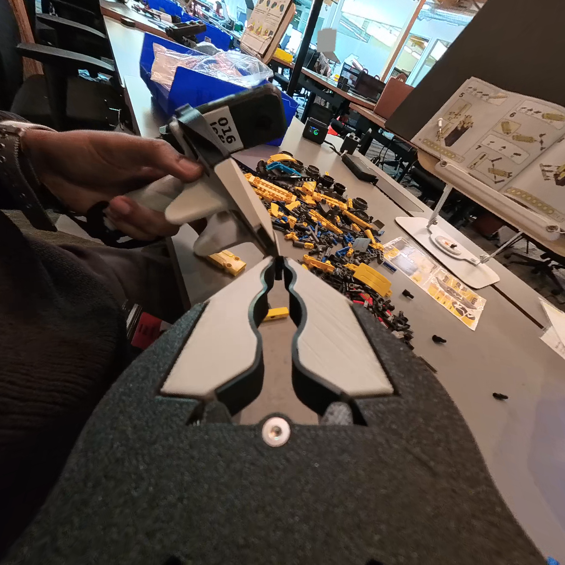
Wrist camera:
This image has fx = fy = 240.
<question>distance from camera to pixel (303,298)?
1) 21.5 cm
2) 2.2 cm
3) 4.7 cm
4) 10.0 cm</question>
<answer>4</answer>
<question>Camera-wise, pixel (388,238) or the grey table at (477,367), which is closer?
1) pixel (388,238)
2) the grey table at (477,367)</question>
<answer>2</answer>
<question>distance camera pixel (558,267)
1) 321.4 cm
2) 210.3 cm
3) 137.6 cm
4) 90.0 cm</question>
<answer>1</answer>
<question>Checking: how far is the stand at (448,250) from my camera right now?
1) 131.6 cm
2) 82.6 cm
3) 51.8 cm
4) 32.5 cm</question>
<answer>3</answer>
<question>What depth would a depth sensor at the camera report for pixel (13,254)?
1) 36.7 cm
2) 23.3 cm
3) 14.8 cm</question>
<answer>3</answer>
<question>Check which of pixel (551,333) and pixel (183,218) is farther from the camera.
1) pixel (183,218)
2) pixel (551,333)</question>
<answer>2</answer>
<question>What is the depth value of pixel (193,293)?
1) 23.1 cm
2) 13.4 cm</question>
<answer>1</answer>
<question>Estimate the distance that separates the stand at (448,250) and the grey table at (477,367).
1) 60.3 cm
2) 30.2 cm</question>
<answer>2</answer>
